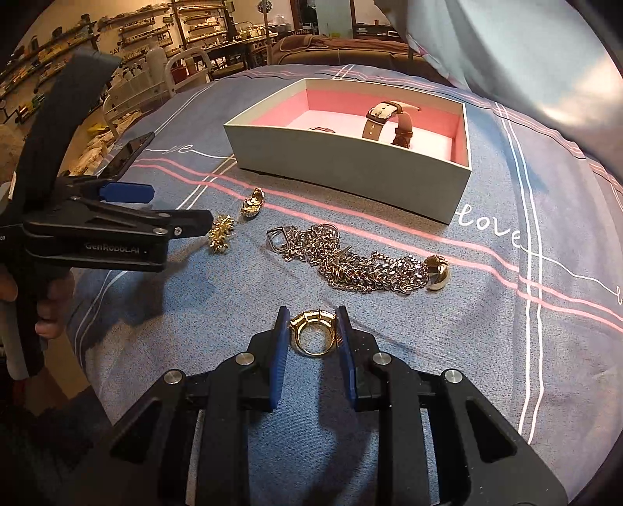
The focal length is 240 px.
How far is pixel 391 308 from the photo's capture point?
126 millimetres

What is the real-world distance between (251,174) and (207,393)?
19.3cm

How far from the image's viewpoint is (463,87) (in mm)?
388

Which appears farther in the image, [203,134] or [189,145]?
[203,134]

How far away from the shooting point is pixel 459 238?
5.67 inches

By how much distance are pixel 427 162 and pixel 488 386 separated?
0.14 meters

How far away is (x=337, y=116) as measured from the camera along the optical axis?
0.27 meters

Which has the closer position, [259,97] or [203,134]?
[203,134]

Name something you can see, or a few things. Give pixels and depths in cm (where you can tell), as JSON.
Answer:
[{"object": "spiky gold brooch", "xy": [221, 233], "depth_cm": 17.0}, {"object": "silver chain", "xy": [350, 260]}, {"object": "gold locket", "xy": [253, 201], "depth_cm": 18.8}, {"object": "gold ring", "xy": [313, 331]}]

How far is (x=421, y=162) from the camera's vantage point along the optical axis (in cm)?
12.8

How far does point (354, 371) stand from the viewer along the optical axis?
7.3 centimetres

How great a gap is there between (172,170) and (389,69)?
3.556 feet

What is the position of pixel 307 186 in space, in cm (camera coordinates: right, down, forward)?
(-0.3, -5.4, 19.1)

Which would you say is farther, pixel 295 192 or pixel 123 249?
pixel 295 192

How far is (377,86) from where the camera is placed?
21.7 cm

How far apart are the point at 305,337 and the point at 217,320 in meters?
0.05

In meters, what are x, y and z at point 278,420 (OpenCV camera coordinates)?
(-0.016, 0.081, 0.093)

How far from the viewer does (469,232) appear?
0.14 m
